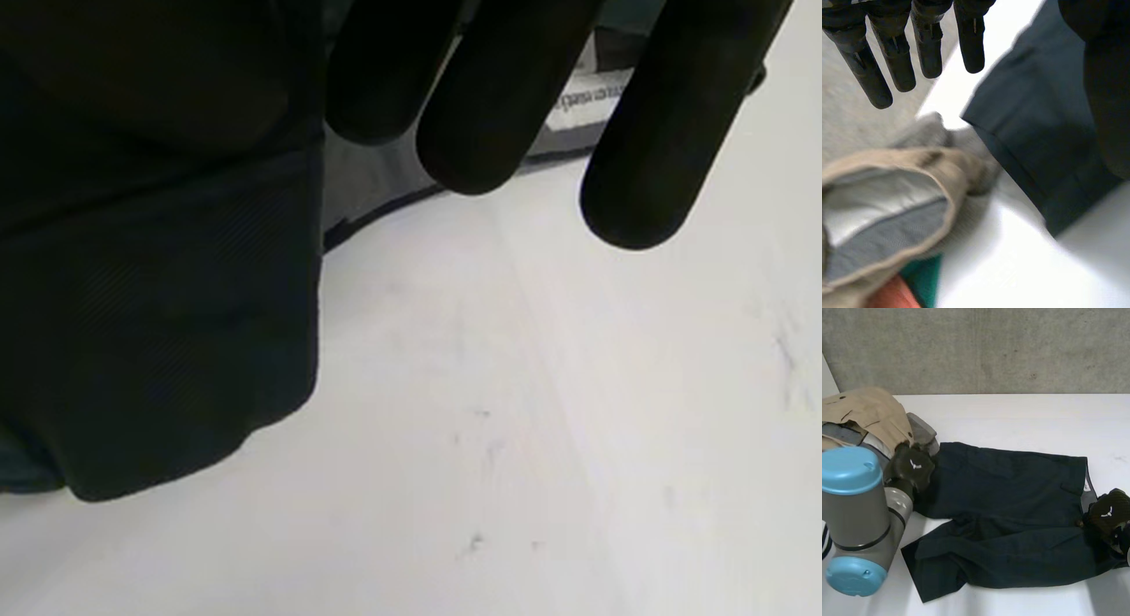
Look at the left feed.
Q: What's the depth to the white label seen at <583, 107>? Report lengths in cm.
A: 31.4cm
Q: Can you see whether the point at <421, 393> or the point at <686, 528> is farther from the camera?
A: the point at <686, 528>
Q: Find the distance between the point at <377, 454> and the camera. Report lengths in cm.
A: 22.9cm
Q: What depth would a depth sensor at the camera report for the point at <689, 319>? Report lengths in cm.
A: 34.5cm
